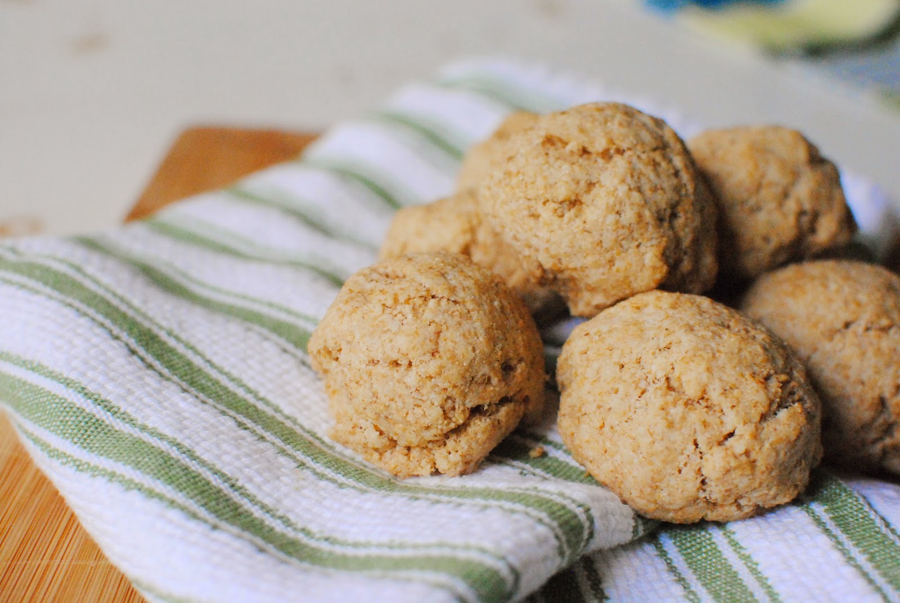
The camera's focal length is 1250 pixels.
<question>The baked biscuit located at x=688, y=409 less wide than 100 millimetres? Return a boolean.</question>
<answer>True</answer>
